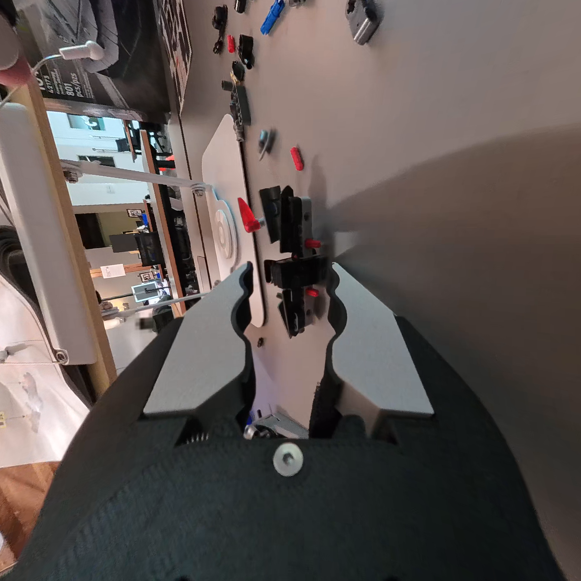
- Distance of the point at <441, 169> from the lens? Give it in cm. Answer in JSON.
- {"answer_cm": 8.8}
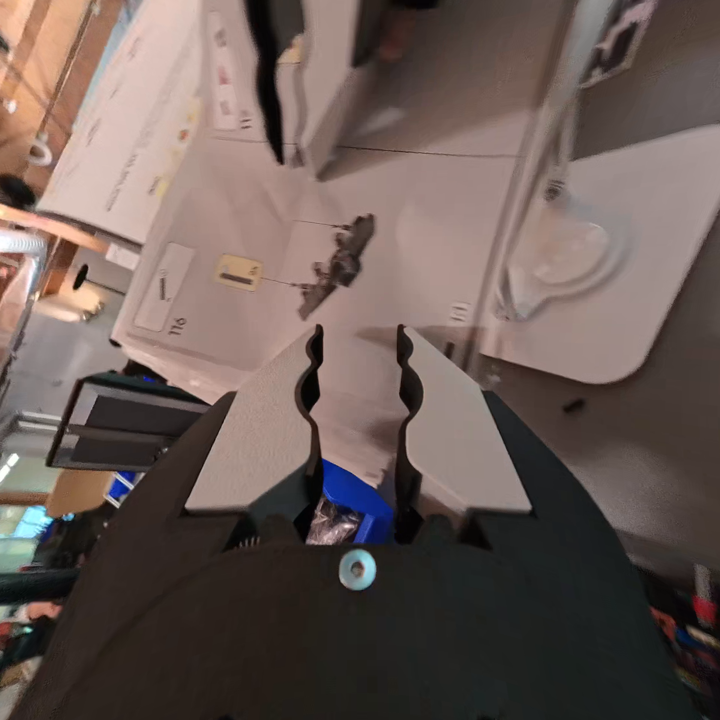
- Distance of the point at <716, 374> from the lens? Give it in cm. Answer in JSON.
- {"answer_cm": 19.7}
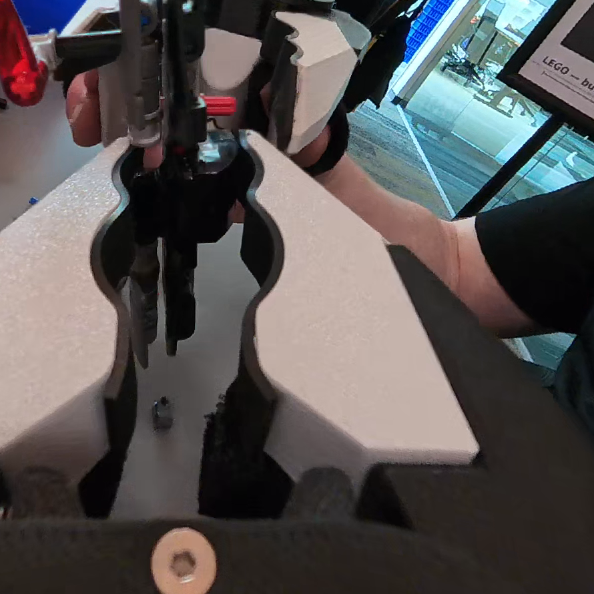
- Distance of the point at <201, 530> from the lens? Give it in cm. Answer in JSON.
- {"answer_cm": 5.6}
